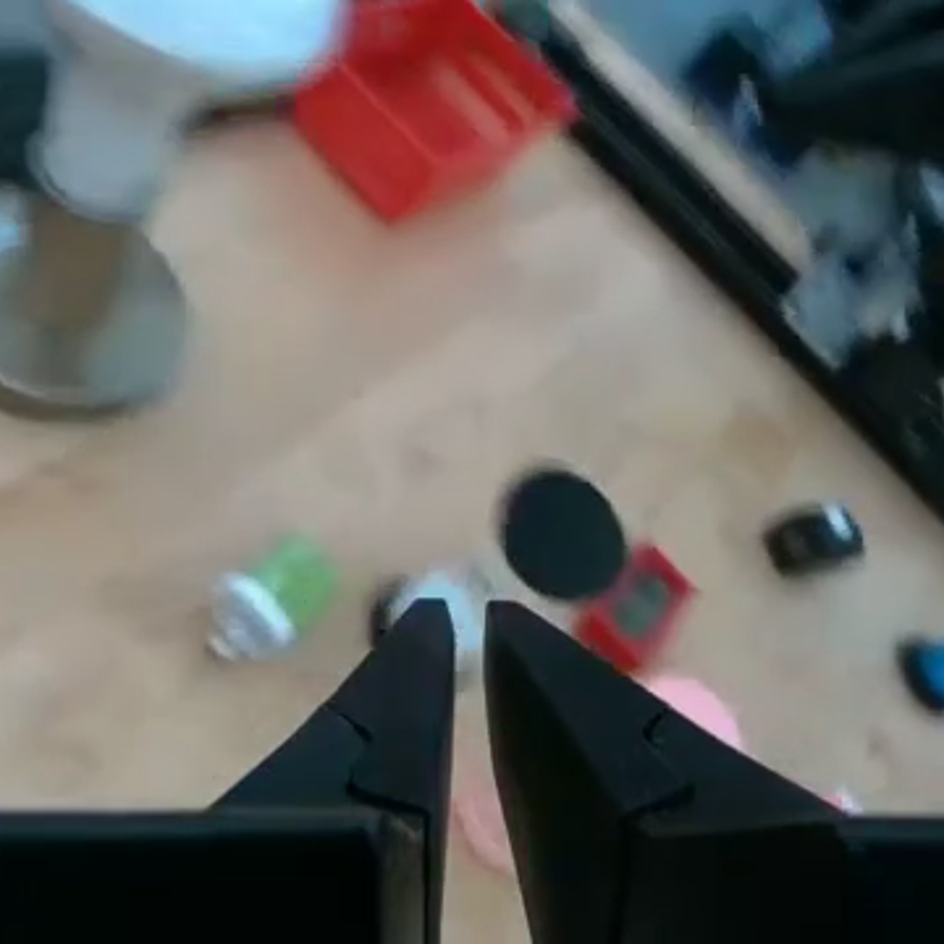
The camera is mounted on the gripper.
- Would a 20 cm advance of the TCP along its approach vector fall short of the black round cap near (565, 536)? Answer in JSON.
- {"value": true}
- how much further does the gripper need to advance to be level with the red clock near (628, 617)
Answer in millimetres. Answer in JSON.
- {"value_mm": 238}
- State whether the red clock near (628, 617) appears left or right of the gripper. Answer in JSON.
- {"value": "right"}
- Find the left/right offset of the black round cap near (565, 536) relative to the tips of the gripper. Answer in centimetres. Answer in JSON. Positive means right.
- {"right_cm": 7.3}
